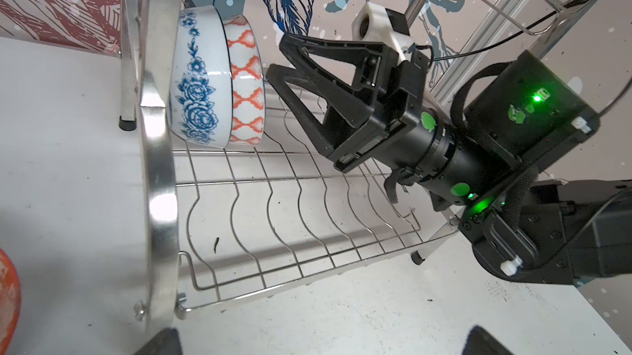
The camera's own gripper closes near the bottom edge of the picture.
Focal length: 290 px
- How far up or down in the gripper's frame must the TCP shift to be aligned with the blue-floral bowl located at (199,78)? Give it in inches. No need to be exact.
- 2 in up
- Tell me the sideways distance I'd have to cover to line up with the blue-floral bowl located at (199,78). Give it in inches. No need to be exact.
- 3 in to the left
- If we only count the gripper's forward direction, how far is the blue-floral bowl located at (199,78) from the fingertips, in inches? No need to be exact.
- approx. 6 in
